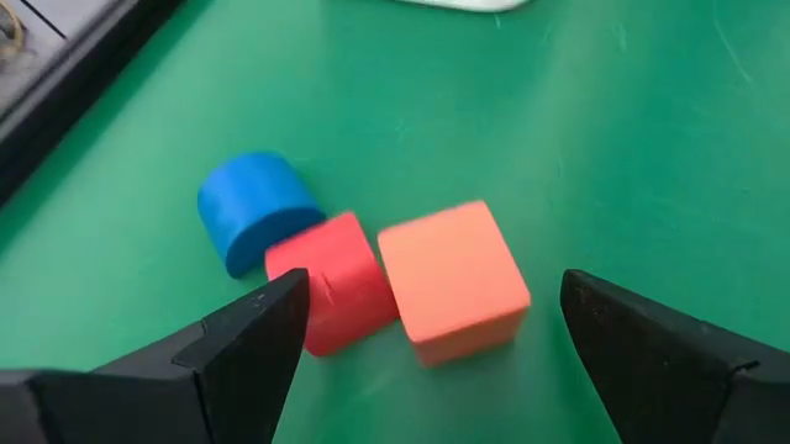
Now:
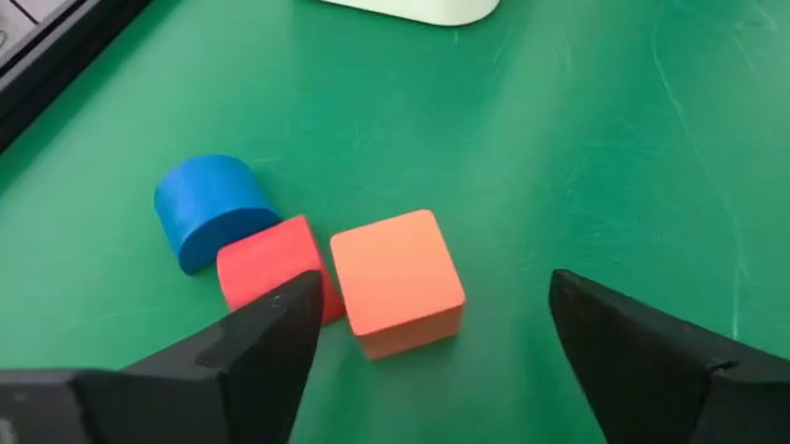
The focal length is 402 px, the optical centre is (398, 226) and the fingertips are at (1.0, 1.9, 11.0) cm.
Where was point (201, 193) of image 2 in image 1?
[244, 193]
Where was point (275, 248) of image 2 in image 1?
[324, 248]
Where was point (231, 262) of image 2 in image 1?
[279, 264]
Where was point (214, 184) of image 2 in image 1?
[257, 183]
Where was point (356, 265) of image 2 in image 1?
[407, 265]
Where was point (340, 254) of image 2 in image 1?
[388, 253]
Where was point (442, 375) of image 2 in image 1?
[497, 383]
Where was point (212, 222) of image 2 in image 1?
[258, 223]
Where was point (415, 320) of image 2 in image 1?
[474, 324]
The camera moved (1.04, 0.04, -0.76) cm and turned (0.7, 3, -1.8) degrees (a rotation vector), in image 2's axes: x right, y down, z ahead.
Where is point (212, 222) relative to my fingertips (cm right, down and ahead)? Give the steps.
Same point in image 1: (258, 223)
Lens distortion: small
Without the rotation = (258, 223) rotated by (-0.7, -3, 1.8) degrees = (234, 223)
Shift in x = 234 - 212 = 22 px
Pixels from centre = 234 - 398 = -164 px
Depth = (focal length × move right - pixels from centre × move ahead) / shift = (402 × 1.04 - (-164) × (-0.76)) / 22 = (418.08 - 124.64) / 22 = 293.44 / 22 = 13.3 cm
Right of the camera = (x - centre x) × depth / focal length = (212 - 398) × 13.3 / 402 = -6.2 cm
Down from the camera = (y - centre y) × depth / focal length = (222 - 226) × 13.3 / 402 = -0.1 cm
From the fingertips = (right, down, depth) - fingertips = (-6.2, -0.1, 13.3) - (1.0, 1.9, 11.0) = (-7.2, -2.0, 2.3) cm
Would the fingertips close on that exact spot? no
